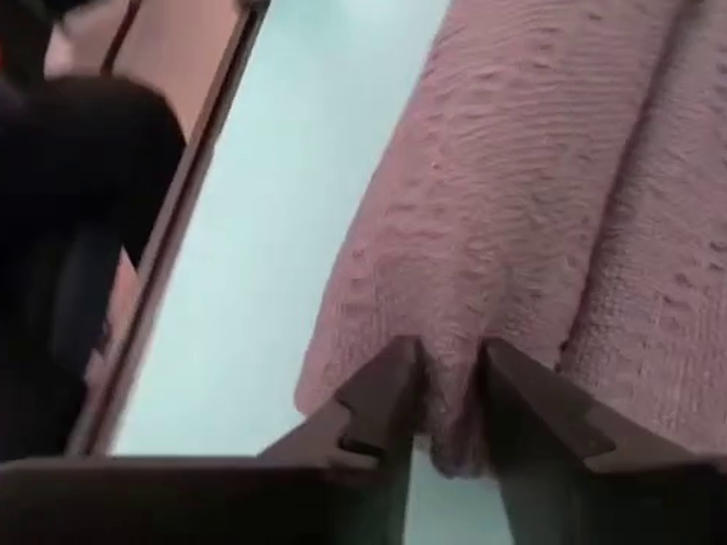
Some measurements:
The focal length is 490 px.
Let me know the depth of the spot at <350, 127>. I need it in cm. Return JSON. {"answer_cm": 19.1}
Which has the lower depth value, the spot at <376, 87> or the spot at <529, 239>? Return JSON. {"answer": "spot at <529, 239>"}
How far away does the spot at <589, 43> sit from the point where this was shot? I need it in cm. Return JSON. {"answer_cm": 11.5}
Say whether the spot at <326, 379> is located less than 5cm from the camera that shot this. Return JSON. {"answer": false}
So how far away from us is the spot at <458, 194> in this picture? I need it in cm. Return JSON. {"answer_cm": 10.5}
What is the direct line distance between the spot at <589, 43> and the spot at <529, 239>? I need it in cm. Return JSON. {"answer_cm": 5.3}
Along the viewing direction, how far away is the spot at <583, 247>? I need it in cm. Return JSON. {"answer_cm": 11.1}
